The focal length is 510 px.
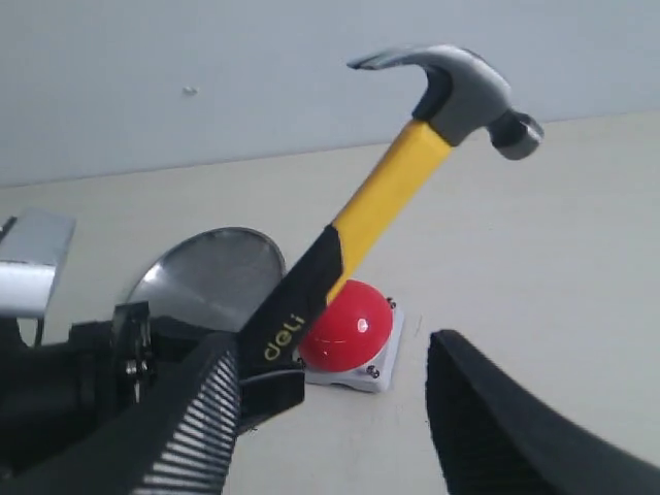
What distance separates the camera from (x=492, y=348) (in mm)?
452

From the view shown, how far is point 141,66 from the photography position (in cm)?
68.0

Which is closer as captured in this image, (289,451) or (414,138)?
(414,138)

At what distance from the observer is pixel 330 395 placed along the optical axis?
0.475 m

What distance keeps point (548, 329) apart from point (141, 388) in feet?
1.129

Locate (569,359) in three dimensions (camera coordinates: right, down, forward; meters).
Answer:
(0.199, 0.109, 0.424)

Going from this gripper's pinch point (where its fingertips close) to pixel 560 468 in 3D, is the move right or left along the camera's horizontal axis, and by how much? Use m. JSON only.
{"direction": "right", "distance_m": 0.029}

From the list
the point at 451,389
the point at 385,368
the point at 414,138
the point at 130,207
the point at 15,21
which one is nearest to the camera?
the point at 451,389

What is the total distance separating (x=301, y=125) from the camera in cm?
70.5

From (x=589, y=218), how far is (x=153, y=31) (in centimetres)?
54.3

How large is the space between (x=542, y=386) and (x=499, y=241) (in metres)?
0.158

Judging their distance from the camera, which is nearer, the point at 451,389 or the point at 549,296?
the point at 451,389

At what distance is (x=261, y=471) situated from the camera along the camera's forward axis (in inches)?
17.69

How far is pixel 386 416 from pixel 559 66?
411 millimetres

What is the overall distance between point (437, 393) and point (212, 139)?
0.704m

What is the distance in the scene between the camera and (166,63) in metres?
0.667

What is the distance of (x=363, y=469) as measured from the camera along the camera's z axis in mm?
421

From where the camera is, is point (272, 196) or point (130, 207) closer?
point (272, 196)

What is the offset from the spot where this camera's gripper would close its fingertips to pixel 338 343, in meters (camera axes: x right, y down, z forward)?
(0.007, 0.067, 0.321)

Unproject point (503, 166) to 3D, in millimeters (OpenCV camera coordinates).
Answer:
(203, -71, 593)

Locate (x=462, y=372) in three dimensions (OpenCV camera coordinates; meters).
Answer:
(0.025, 0.027, 0.096)

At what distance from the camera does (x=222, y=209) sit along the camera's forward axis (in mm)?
721

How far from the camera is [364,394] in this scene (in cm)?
46.5

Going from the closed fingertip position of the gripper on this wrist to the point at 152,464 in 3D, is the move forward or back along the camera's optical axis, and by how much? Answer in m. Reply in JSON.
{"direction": "back", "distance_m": 0.054}

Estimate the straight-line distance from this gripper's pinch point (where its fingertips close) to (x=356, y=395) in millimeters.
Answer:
367

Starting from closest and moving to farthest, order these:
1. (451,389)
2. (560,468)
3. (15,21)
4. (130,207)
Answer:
(560,468), (451,389), (15,21), (130,207)

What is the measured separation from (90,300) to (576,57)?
2.164ft
